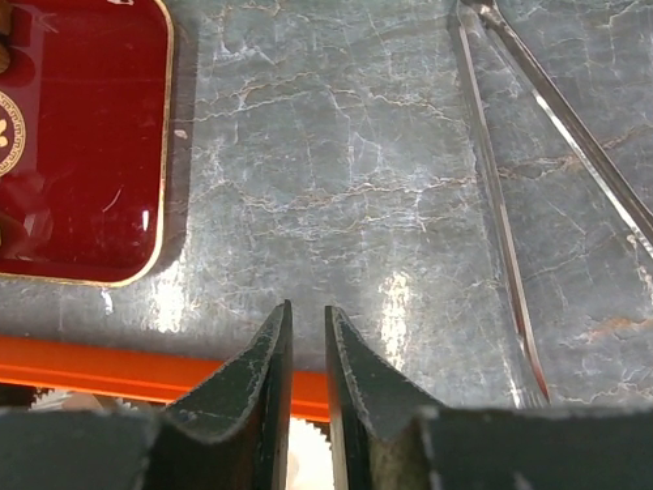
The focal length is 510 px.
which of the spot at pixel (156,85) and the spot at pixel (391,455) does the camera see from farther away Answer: The spot at pixel (156,85)
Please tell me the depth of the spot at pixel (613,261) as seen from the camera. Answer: 0.294 meters
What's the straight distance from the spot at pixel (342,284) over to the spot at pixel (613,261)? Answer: 0.155 meters
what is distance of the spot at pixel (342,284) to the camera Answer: 0.299 meters
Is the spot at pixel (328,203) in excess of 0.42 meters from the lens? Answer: Nope
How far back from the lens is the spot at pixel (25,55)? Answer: 0.293 meters
